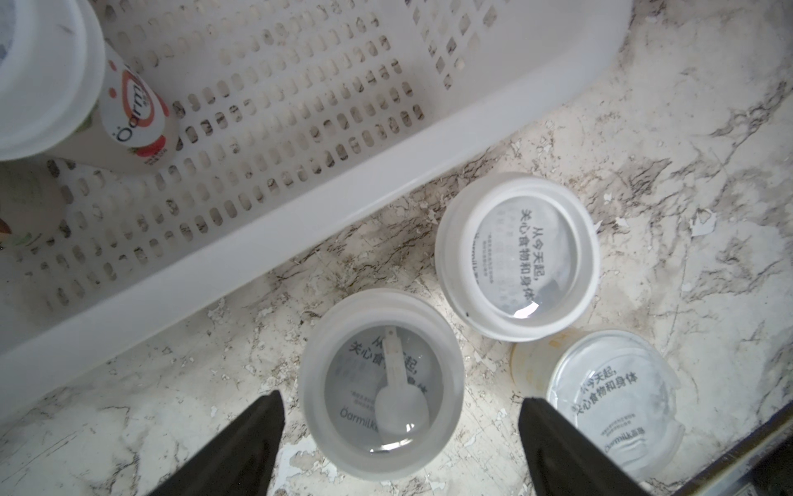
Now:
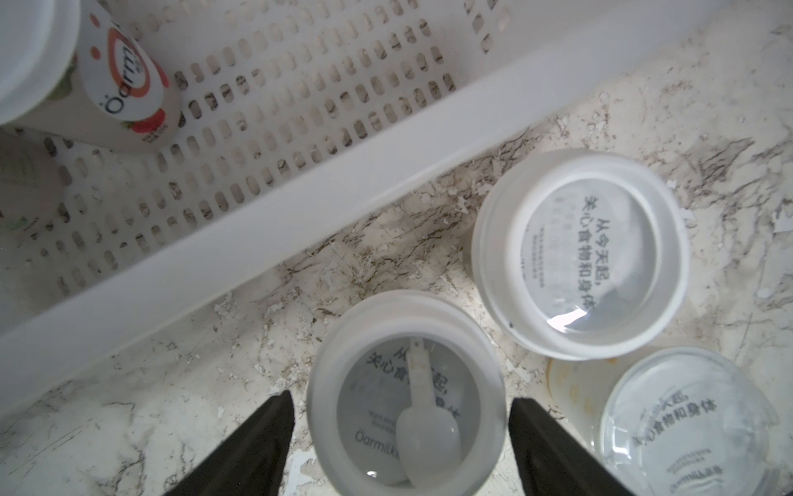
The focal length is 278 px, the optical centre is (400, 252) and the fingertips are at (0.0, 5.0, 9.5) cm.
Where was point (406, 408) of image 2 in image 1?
[383, 387]
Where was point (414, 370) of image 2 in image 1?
[389, 354]
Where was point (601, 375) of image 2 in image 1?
[547, 357]
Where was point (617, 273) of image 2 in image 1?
[550, 270]
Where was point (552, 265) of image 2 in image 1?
[499, 264]
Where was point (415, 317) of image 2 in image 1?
[389, 309]
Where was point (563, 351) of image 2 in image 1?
[508, 333]
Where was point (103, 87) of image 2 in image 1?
[116, 120]
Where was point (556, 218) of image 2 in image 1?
[500, 227]
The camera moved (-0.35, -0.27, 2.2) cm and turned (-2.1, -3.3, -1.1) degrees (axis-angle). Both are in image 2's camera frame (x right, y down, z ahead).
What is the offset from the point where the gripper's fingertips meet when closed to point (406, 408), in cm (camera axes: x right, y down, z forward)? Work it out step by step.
In image 1: (383, 387)
Lens distortion: small
With the camera's turn undone = (383, 387) rotated by (2.1, 3.3, 1.1) degrees = (397, 374)
Shift in y = 374 - 408 = -34 px
Pixels from centre = 374 - 252 = 122 px
Depth = (focal length * move down - pixels from centre * move ahead) / shift = (278 * (-0.27) - 122 * 2.2) / (-34) = (-75.06 - 268.4) / (-34) = -343.46 / (-34) = 10.1 cm
Right of the camera ~ 0.2 cm
Down from the camera ~ 5.3 cm
From the fingertips = (right, down, depth) - fingertips = (0.2, 5.3, 10.1) - (0.0, 5.0, 9.5) = (0.2, 0.3, 0.6) cm
Between the fingers? yes
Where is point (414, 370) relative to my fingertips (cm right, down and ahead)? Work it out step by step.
In image 1: (389, 354)
Lens distortion: small
With the camera's turn undone = (389, 354) rotated by (2.1, 3.3, 1.1) degrees = (403, 342)
Shift in y = 342 - 370 = -28 px
Pixels from centre = 342 - 252 = 90 px
Depth = (focal length * move down - pixels from centre * move ahead) / shift = (278 * (-0.27) - 90 * 2.2) / (-28) = (-75.06 - 198) / (-28) = -273.06 / (-28) = 9.8 cm
Right of the camera ~ 0.5 cm
Down from the camera ~ 3.9 cm
From the fingertips = (right, down, depth) - fingertips = (0.5, 3.9, 9.8) - (0.0, 5.0, 9.5) = (0.5, -1.1, 0.3) cm
Between the fingers? maybe
